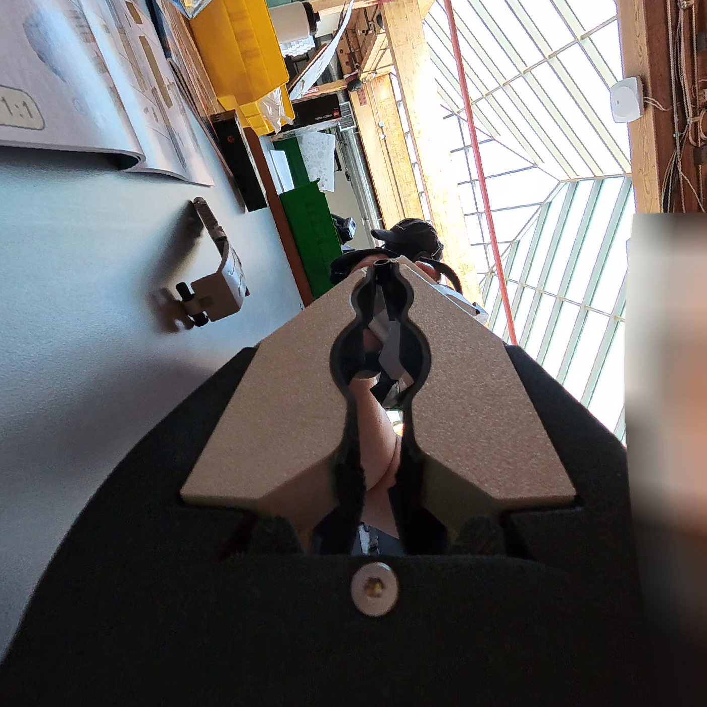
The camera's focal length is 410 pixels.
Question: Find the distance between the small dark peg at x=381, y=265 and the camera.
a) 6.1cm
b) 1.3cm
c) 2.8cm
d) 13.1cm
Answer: d)

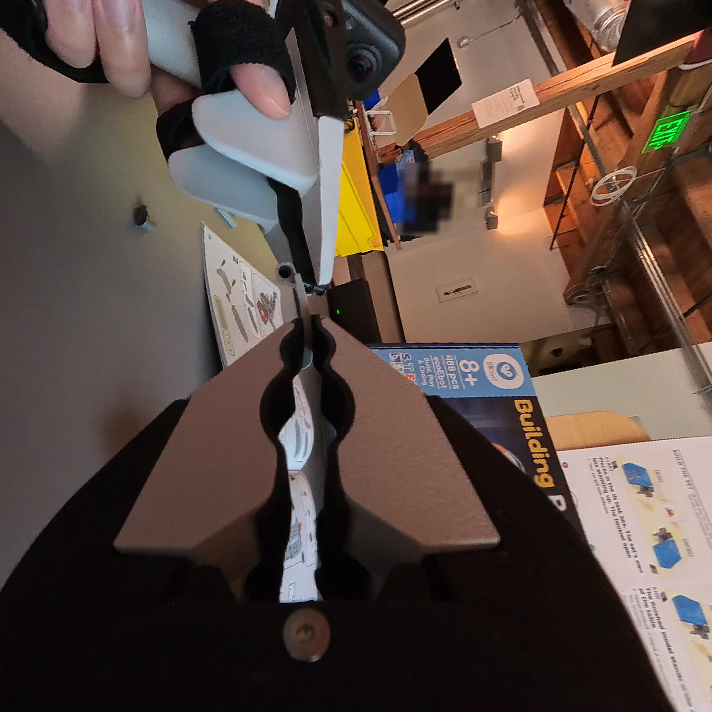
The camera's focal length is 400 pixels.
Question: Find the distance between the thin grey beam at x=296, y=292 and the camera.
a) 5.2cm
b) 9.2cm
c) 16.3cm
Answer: c)

